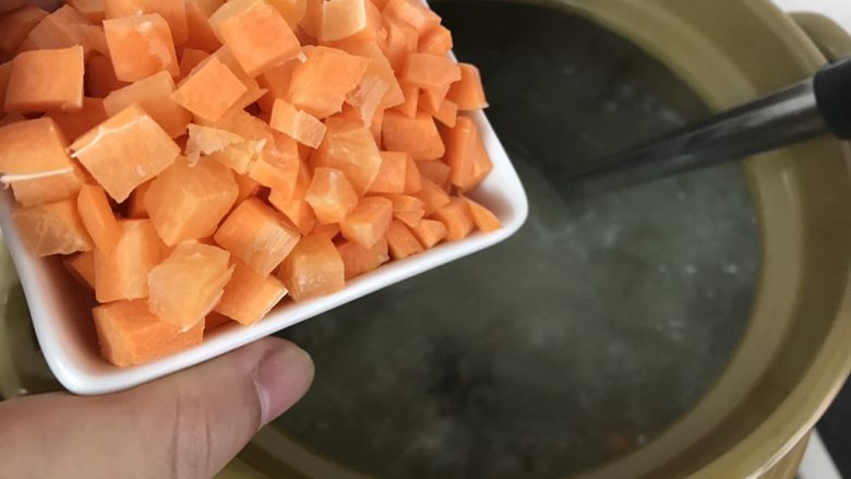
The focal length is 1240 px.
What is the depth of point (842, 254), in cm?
30.7
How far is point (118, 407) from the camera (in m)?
0.23
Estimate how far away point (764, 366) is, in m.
0.31
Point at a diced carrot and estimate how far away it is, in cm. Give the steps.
Location: (126, 152)
Opposite edges: (80, 162), (171, 140)
Apparent size = sqrt((171 - 80)^2 + (162 - 140)^2) = 94 px
Actual size ≈ 1.8 cm
Distance = focal length * actual size / apparent size = 1240 * 1.8 / 94 = 23.7 cm
